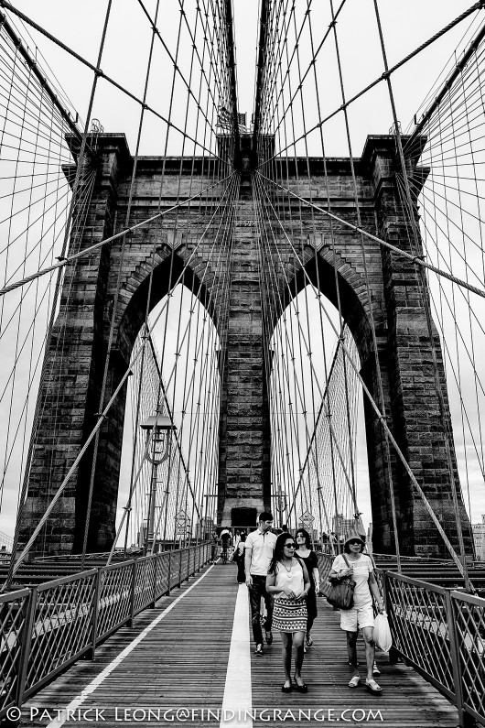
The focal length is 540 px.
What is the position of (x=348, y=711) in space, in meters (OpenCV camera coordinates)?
(0.57, 1.86, 2.86)

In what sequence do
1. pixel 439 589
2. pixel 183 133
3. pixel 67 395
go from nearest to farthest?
pixel 439 589 < pixel 183 133 < pixel 67 395

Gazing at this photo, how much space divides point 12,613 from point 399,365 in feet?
41.9

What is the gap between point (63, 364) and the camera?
14500 millimetres

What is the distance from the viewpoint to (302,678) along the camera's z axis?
351 cm

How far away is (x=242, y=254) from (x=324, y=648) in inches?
540

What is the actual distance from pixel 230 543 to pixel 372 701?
34.2 feet

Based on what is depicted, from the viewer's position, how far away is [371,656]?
3.34m

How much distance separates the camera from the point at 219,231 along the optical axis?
53.3 ft

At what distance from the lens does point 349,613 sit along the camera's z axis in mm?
3658

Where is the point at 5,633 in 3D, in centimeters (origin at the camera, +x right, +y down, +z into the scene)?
(-115, 131, 260)

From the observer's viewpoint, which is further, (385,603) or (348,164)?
(348,164)

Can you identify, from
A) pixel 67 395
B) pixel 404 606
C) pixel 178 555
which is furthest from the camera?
pixel 67 395

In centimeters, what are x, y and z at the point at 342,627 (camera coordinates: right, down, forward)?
(68, 180, 365)

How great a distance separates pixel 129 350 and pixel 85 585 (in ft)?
44.2

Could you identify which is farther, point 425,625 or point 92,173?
point 92,173

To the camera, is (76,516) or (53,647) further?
(76,516)

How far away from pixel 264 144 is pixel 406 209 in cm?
590

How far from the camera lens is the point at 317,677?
354cm

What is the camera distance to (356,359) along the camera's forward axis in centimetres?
1831

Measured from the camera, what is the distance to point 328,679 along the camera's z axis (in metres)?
3.47

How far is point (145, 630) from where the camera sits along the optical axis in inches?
198

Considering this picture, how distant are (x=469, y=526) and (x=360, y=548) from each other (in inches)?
401
